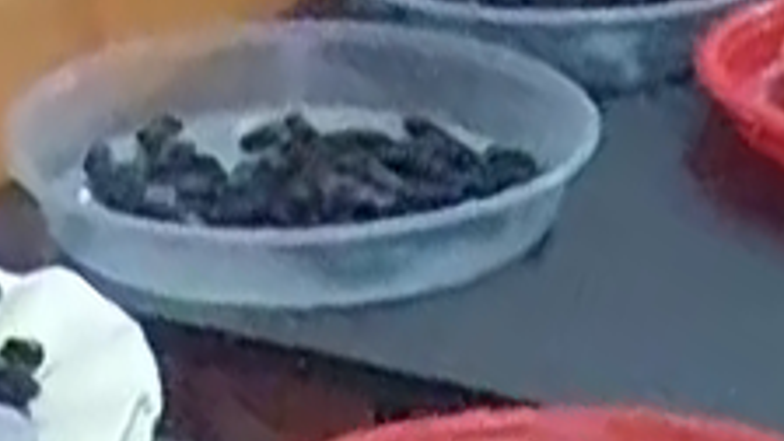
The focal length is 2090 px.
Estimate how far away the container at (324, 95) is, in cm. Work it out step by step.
Edges: (2, 143), (601, 143)
Actual span ≈ 24.6 cm
Span in pixels = 601 - 2 = 599 px
Distance from the camera = focal length · actual span / span in pixels = 2090 · 24.6 / 599 = 85.8 cm
